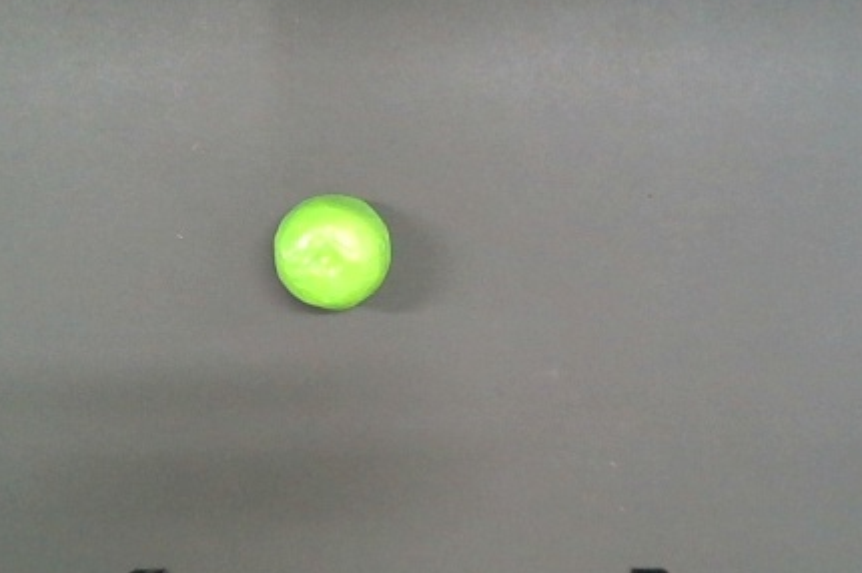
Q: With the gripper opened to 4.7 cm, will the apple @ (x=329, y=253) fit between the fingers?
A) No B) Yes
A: A
